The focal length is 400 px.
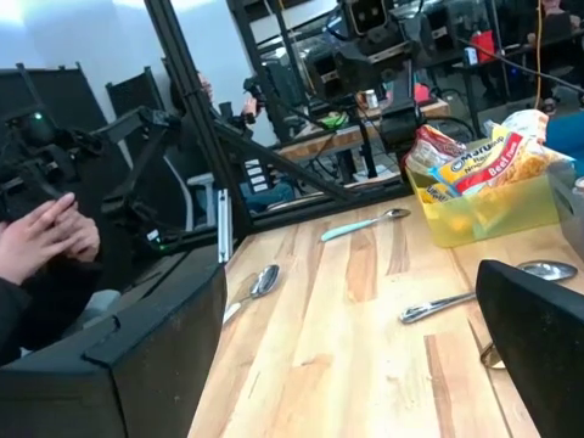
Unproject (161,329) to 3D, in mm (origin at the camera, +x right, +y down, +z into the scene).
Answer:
(-23, 20, 73)

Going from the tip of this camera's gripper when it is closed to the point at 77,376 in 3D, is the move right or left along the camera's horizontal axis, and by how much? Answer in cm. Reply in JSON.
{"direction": "left", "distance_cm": 4.8}

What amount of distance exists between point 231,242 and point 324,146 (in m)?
1.14

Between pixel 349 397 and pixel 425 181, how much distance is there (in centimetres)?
33.8

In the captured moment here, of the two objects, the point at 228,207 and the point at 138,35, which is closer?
the point at 228,207

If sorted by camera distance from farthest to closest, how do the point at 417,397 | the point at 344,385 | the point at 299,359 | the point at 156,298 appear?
the point at 299,359 → the point at 344,385 → the point at 417,397 → the point at 156,298

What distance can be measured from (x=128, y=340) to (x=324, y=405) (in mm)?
307

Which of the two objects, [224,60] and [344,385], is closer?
[344,385]

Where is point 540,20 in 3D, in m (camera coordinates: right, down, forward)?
(2.150, -1.720, 3.193)

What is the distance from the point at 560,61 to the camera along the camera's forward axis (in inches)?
132.15

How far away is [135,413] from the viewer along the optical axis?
0.07 metres

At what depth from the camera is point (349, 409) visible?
0.32 metres

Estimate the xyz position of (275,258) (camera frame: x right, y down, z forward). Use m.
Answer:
(-0.026, 0.067, 0.672)

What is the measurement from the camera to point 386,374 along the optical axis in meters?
0.34

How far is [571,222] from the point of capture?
15.34 inches

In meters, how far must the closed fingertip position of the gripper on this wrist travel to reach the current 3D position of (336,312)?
0.36

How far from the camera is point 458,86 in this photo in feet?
12.20

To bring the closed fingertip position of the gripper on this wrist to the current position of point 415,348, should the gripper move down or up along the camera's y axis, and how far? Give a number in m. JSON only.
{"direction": "down", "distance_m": 0.102}

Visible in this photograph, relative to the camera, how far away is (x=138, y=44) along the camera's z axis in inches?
143.26

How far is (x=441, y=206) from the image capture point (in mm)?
482

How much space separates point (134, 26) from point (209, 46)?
66.6cm

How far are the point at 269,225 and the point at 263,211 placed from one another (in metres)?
0.06

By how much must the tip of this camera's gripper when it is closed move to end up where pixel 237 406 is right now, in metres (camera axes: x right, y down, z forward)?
(-0.069, 0.157, 0.263)

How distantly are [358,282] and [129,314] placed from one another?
17.60 inches

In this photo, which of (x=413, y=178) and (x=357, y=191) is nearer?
(x=413, y=178)

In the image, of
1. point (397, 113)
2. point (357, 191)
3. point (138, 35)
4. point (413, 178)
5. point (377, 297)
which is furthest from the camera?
point (138, 35)

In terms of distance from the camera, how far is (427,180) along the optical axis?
55.6cm
